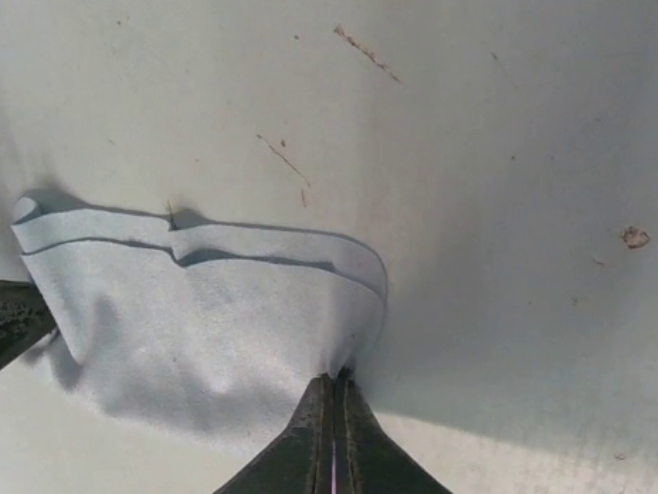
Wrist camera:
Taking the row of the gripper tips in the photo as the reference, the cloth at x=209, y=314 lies above it.
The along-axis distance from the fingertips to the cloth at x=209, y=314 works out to 0.8 inches.
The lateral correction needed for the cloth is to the left.
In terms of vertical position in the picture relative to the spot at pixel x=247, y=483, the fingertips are further up.
